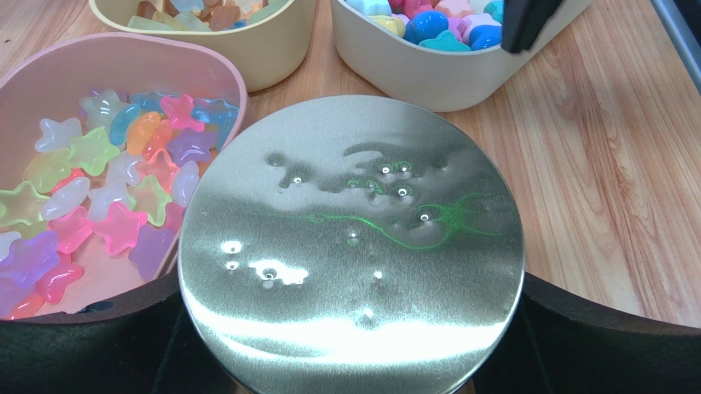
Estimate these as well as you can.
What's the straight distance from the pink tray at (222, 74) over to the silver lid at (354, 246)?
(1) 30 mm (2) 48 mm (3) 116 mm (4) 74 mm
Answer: (3)
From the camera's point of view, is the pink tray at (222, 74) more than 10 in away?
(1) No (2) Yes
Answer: (1)
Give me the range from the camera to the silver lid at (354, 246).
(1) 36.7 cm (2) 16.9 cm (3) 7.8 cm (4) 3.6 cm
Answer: (3)
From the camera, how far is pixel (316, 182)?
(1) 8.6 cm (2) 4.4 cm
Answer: (1)
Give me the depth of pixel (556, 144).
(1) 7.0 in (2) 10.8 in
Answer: (1)
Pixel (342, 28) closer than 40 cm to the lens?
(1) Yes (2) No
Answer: (1)
